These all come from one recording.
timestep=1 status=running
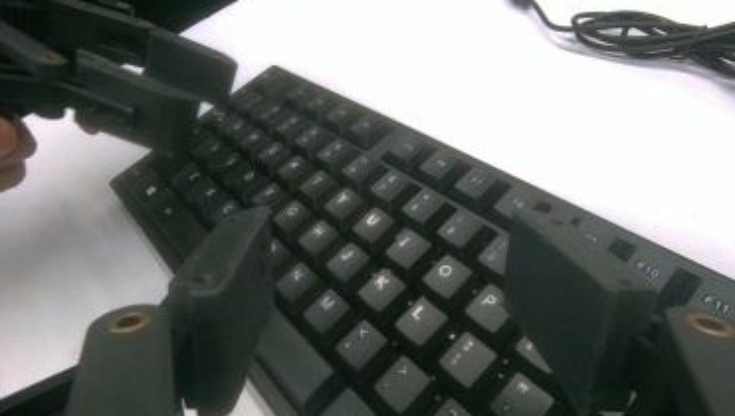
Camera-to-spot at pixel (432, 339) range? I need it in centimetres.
Approx. 14.1 cm.
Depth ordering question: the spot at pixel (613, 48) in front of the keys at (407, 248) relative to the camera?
Nope.
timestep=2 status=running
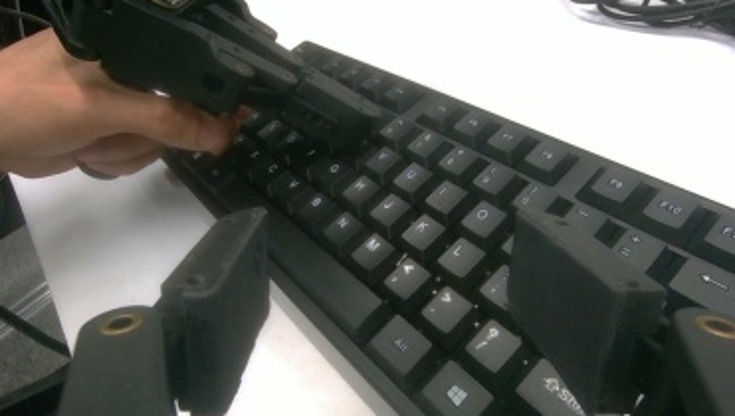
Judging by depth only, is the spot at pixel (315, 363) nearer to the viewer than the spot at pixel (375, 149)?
Yep.
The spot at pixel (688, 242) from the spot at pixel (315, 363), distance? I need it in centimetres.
Approx. 13.9 cm.
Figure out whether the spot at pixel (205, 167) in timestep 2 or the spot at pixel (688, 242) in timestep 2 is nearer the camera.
The spot at pixel (688, 242) in timestep 2.
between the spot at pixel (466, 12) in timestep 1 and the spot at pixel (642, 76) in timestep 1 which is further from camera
The spot at pixel (466, 12) in timestep 1.
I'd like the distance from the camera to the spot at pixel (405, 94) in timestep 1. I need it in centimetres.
Approx. 26.5 cm.
